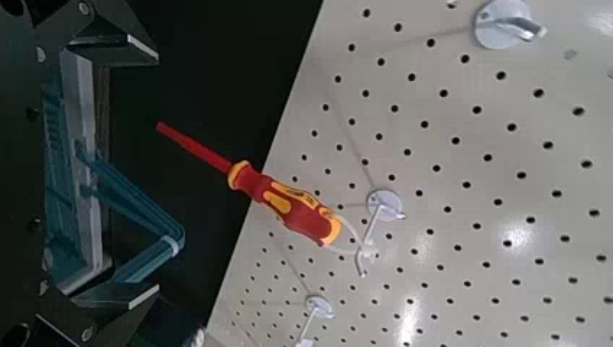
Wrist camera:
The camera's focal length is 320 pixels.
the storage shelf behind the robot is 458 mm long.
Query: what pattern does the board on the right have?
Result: it's covered in evenly spaced rows of small dark holes.
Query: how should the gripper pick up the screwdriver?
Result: grip the handle, then lift its loop off the hook
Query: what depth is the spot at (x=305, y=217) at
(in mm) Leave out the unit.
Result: 240
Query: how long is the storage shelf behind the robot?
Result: it's 458 mm long.
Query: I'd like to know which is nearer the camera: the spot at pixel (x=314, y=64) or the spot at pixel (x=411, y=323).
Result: spot at pixel (x=314, y=64)
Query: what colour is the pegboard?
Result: white
